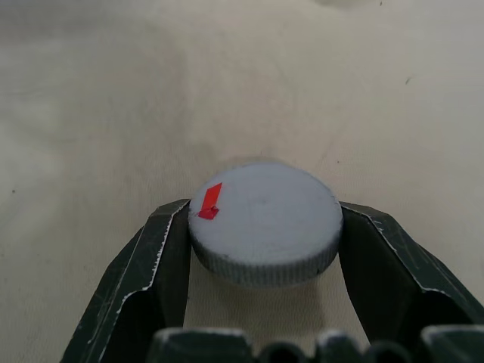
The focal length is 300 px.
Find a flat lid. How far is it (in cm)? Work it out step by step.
Pixel: (265, 224)
Opposite edges: (188, 223), (342, 223)
Apparent span = 342 - 188 = 154 px
Actual span: about 4.4 cm
Depth = focal length * actual span / apparent span = 300 * 4.4 / 154 = 8.6 cm
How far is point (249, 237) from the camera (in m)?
0.081
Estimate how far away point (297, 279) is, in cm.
7.9
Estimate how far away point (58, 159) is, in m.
0.123
